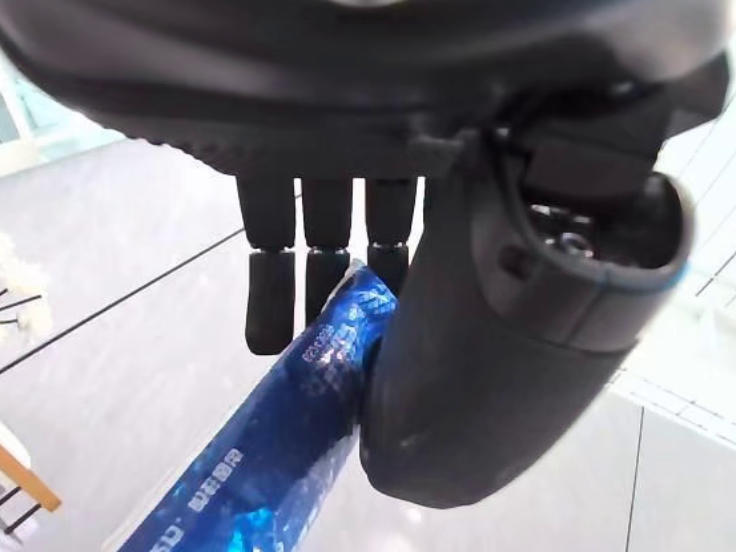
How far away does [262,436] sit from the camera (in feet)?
0.262

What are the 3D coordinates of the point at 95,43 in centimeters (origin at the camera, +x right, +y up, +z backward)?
(-3.1, 2.6, -4.6)

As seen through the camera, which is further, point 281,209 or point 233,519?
point 281,209

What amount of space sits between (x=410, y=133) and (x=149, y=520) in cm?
7.4

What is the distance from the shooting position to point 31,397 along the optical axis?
0.479 meters

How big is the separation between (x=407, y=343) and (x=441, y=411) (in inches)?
0.50

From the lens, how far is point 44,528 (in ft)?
1.689

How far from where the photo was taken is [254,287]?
0.142 metres

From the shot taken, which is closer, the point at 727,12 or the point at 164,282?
the point at 727,12

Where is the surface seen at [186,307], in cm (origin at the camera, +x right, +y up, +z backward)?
(-29.8, -5.3, -65.6)

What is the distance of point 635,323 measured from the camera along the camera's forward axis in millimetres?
51

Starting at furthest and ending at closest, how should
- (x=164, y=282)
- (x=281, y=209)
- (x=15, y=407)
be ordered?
(x=164, y=282), (x=15, y=407), (x=281, y=209)

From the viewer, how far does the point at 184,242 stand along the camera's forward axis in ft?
2.133

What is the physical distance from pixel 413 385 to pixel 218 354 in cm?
71.7

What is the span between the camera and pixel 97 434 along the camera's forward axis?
557 mm

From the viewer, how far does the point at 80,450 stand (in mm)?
541

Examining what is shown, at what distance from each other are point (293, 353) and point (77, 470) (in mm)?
638

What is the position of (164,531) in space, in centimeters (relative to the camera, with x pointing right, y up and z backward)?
(-3.3, -4.1, -6.3)

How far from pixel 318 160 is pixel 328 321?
0.051m

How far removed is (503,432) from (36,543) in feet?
2.376

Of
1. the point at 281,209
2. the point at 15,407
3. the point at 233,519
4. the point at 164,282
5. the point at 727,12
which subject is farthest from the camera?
the point at 164,282

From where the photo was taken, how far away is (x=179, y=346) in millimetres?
650

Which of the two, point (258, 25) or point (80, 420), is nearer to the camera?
point (258, 25)
